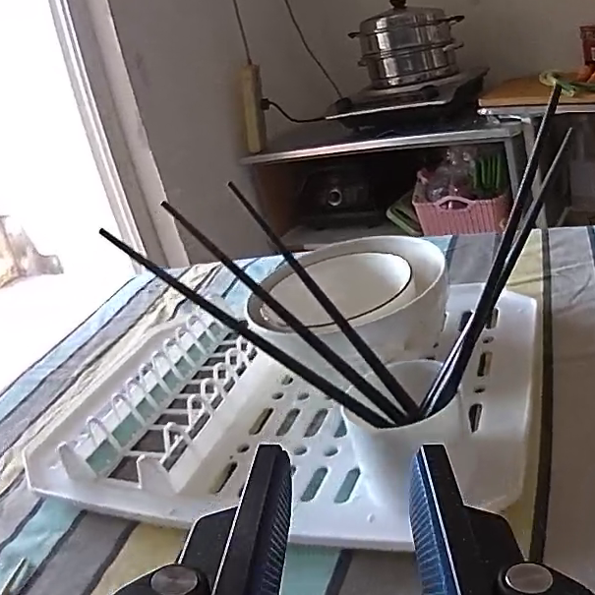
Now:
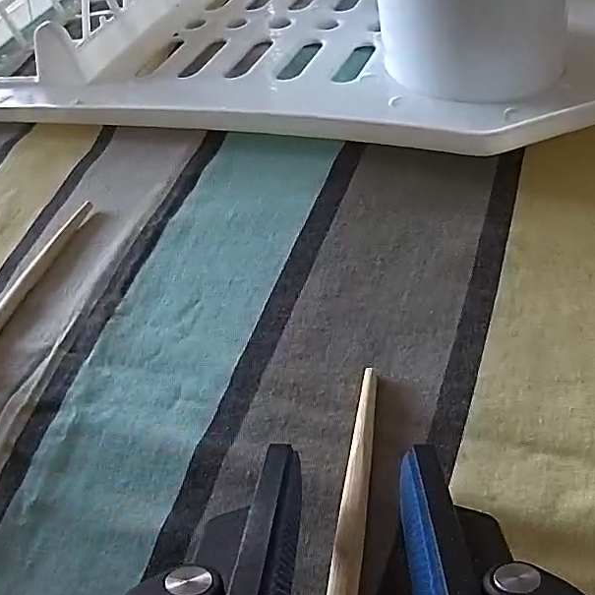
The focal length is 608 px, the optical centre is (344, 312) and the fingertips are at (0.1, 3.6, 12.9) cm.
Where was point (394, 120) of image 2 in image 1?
[370, 535]
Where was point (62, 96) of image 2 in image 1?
[160, 504]
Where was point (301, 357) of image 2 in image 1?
out of view
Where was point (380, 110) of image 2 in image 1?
[361, 527]
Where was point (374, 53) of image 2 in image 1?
[359, 476]
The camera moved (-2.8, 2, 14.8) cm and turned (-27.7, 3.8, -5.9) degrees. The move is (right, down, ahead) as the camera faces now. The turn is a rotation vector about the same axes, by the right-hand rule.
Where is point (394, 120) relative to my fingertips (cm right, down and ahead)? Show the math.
In image 1: (370, 535)
Lens distortion: too large to triangulate
Estimated depth ≈ 17.6 cm
Right of the camera ≈ 1.5 cm
Down from the camera ≈ -5.8 cm
From the fingertips = (right, down, depth) - fingertips = (1.5, -5.8, 17.6) - (0.1, 3.6, 12.9) = (1.4, -9.4, 4.7) cm
Between the fingers? no
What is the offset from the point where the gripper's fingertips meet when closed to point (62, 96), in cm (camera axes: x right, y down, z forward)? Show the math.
In image 1: (160, 504)
Lens distortion: too large to triangulate
Estimated depth ≈ 22.9 cm
Right of the camera ≈ -12.1 cm
Down from the camera ≈ -9.3 cm
From the fingertips = (right, down, depth) - fingertips = (-12.1, -9.3, 22.9) - (0.1, 3.6, 12.9) = (-12.2, -12.9, 10.0) cm
Between the fingers? no
